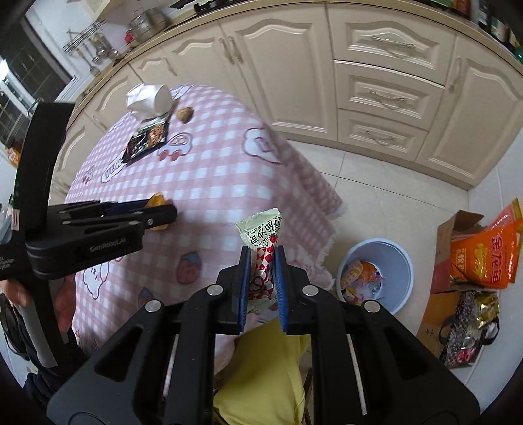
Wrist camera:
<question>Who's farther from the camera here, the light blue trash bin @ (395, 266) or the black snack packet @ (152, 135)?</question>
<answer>light blue trash bin</answer>
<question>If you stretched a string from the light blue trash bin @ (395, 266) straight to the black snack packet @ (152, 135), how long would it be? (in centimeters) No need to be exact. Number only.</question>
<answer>75</answer>
